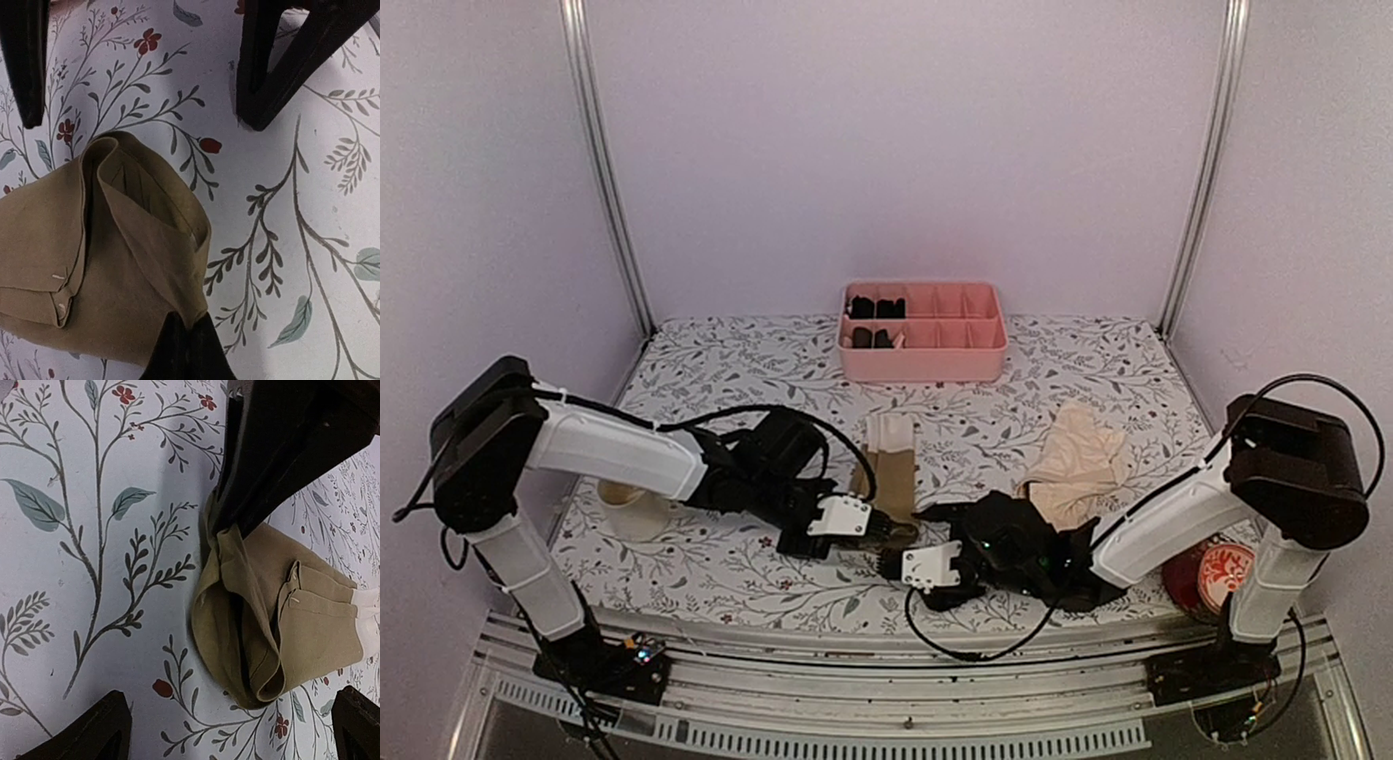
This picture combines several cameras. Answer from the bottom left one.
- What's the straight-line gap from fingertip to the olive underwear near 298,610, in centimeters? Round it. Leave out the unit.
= 10
